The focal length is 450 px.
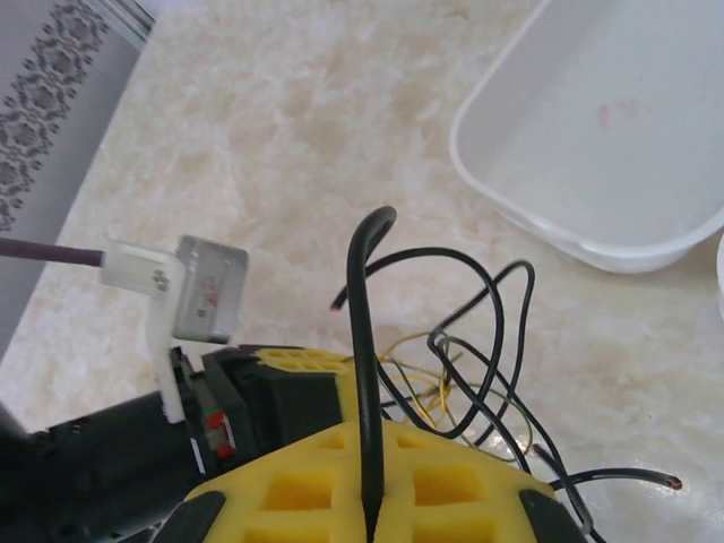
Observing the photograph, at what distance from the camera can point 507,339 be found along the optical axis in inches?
11.58

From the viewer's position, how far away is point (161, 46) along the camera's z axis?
64.8 centimetres

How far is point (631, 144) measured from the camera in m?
0.30

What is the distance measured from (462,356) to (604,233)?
0.12m

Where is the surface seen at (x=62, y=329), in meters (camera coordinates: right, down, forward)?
(-0.357, 0.064, 0.525)

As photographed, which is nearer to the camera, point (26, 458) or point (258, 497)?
point (258, 497)

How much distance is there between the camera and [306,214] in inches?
16.17

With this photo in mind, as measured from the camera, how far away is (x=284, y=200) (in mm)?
429

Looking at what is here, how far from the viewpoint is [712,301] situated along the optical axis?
251 mm

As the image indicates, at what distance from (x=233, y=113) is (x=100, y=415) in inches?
15.97

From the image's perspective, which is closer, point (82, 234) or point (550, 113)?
point (550, 113)

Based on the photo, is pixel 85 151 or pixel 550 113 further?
pixel 85 151

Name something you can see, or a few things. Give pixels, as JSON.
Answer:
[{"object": "black cable", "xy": [362, 339]}]

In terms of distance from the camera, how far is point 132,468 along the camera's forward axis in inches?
7.05

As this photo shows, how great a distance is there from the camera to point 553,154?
319 millimetres

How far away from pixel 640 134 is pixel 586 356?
0.15 m

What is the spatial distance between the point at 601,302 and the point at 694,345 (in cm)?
5.2

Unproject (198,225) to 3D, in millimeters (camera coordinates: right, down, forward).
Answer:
(-175, -54, 474)
